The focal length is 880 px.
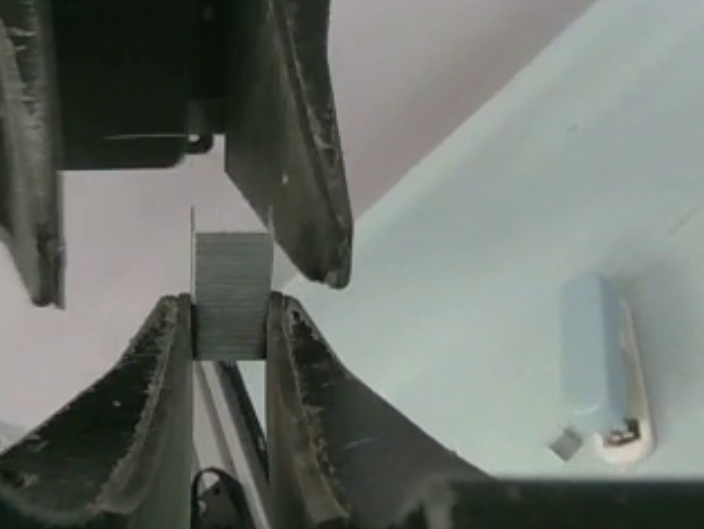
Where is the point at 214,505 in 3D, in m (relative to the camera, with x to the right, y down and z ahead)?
(-0.092, 0.159, 0.583)

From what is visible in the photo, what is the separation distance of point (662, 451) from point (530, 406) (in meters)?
0.09

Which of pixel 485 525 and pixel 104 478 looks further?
pixel 104 478

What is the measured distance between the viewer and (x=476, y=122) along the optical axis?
753mm

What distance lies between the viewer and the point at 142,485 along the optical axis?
72mm

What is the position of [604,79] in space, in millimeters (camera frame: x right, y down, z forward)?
(189, -141, 687)

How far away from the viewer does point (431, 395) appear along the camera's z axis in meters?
0.60

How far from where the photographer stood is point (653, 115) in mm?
633

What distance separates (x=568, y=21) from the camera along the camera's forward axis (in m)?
0.78

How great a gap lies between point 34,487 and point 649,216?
555 mm

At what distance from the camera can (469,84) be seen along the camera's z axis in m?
0.78

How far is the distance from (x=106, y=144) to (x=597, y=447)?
35.7 cm

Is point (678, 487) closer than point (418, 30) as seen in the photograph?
Yes

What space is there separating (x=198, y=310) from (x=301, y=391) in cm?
4.7

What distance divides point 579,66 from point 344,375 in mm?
655

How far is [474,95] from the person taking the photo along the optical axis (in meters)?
0.79

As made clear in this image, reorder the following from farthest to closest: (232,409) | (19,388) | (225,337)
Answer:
(19,388) → (232,409) → (225,337)

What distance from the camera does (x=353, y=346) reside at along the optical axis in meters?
0.68

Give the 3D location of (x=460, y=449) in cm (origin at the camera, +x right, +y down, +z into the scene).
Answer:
(6.5, 11.3, 55.7)

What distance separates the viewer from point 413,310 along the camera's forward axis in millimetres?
662

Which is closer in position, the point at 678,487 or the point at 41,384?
the point at 678,487

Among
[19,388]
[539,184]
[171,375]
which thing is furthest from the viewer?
[19,388]
